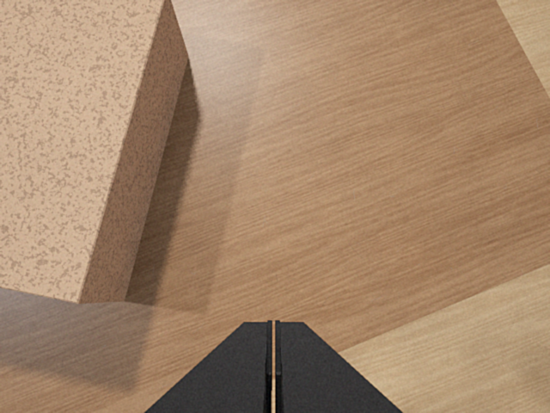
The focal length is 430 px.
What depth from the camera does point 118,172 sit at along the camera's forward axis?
249 mm

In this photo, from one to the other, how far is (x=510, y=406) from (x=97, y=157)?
1.035 ft

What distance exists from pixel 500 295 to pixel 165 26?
11.71 inches

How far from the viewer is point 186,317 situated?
306 mm

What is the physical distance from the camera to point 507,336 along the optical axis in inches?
12.15

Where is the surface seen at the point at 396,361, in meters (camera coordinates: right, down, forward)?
(0.085, 0.109, 0.303)

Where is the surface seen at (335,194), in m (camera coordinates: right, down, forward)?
(0.046, -0.009, 0.326)

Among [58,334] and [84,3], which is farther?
[58,334]

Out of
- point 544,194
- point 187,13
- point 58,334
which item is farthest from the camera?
point 187,13

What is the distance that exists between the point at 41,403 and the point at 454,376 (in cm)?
28.3

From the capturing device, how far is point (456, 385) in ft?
0.988

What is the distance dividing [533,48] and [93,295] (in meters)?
0.379

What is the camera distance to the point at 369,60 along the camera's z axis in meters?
0.349

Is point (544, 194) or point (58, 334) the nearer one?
point (58, 334)

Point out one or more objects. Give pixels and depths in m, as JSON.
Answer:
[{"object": "box", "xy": [82, 139], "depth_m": 0.248}]

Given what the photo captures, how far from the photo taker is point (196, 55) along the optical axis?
1.134 ft

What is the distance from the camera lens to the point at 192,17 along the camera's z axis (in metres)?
0.352

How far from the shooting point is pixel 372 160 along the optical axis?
33.2 cm
